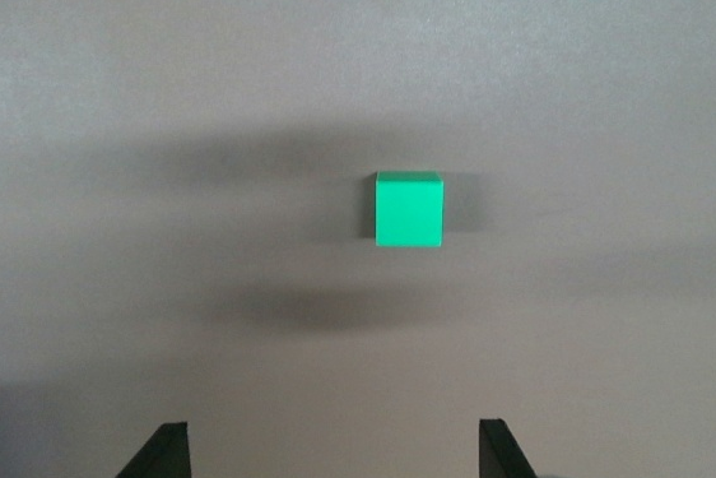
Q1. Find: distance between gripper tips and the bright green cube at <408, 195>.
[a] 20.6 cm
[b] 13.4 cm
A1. [b]

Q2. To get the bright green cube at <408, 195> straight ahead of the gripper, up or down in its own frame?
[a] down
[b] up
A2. [b]

